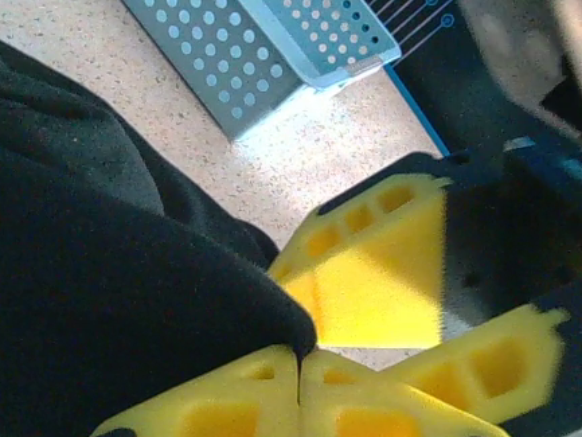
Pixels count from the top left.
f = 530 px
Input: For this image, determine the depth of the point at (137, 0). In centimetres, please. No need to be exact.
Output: 37 centimetres
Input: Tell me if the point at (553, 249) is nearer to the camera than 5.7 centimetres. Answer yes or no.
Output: no
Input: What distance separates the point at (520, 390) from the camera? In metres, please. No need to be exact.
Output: 0.09 metres
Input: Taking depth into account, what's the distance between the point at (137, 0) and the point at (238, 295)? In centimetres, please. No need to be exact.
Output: 34 centimetres
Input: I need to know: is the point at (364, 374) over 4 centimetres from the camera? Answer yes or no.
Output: yes
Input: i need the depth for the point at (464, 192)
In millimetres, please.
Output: 139 millimetres
